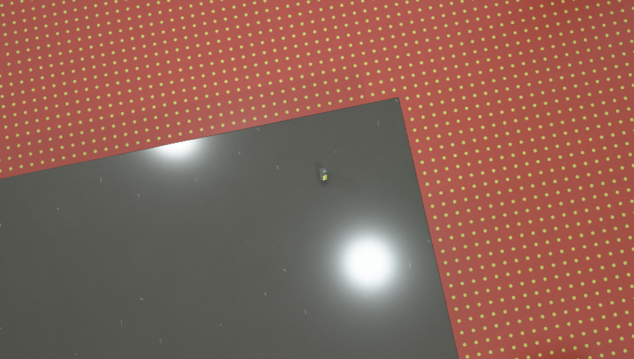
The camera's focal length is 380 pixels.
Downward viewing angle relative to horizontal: 84°
